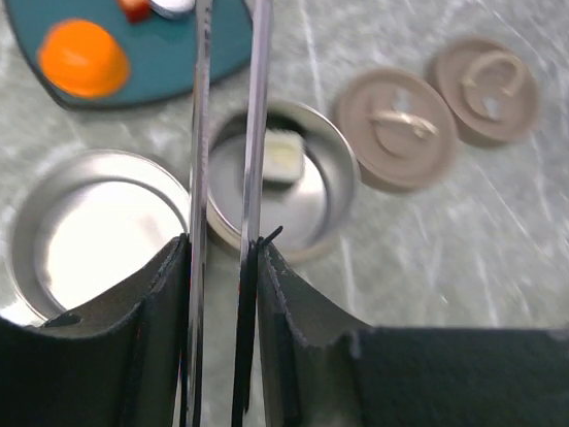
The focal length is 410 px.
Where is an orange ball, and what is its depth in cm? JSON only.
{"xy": [84, 57], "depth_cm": 28.2}
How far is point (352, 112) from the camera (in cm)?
35.0
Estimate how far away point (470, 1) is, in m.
0.44
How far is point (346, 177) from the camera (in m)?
0.30
